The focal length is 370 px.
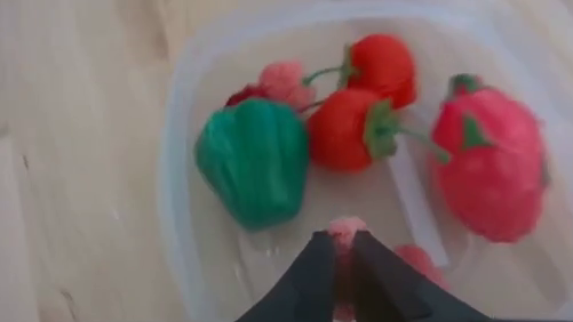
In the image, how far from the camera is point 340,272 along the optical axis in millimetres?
95

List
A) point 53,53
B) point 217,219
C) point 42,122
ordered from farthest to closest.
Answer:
point 53,53 → point 42,122 → point 217,219

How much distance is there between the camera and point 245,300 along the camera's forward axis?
16.7 cm

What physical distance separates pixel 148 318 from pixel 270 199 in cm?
8.1

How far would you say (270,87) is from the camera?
0.600 feet

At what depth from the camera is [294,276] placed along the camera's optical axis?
0.242ft

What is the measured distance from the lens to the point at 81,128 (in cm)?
20.8

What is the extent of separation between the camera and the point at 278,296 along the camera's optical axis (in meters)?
0.066

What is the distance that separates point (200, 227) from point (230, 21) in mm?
133

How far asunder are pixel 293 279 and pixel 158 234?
0.126 metres

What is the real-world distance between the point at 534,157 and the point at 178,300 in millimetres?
163

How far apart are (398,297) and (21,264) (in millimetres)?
185

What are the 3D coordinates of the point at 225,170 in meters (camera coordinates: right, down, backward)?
(-0.024, 0.004, -0.148)

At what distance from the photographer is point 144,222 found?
7.27 inches

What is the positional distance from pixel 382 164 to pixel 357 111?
0.149 ft

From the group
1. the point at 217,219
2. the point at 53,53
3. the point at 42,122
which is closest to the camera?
the point at 217,219

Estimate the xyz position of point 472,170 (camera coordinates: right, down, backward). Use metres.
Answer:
(0.075, 0.004, -0.144)

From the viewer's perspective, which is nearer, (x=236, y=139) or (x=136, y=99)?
(x=236, y=139)

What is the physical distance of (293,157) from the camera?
0.152 m

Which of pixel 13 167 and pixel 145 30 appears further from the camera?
pixel 145 30

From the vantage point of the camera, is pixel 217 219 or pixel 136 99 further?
pixel 136 99

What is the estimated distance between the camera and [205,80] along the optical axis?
22.0cm

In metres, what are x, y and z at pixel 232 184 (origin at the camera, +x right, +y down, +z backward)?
(-0.021, 0.009, -0.147)
